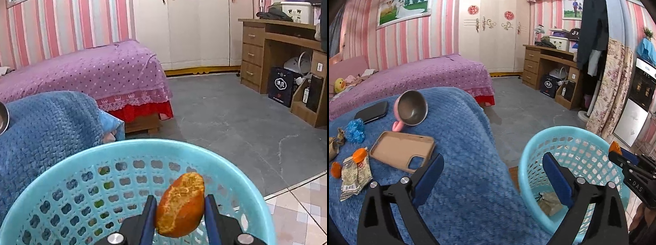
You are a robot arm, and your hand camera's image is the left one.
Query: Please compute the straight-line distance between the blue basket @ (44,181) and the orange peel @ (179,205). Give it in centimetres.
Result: 17.8cm.
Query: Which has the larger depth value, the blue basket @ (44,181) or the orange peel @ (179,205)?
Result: The blue basket.
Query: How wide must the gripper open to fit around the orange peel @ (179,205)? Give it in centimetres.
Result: 2.6cm.
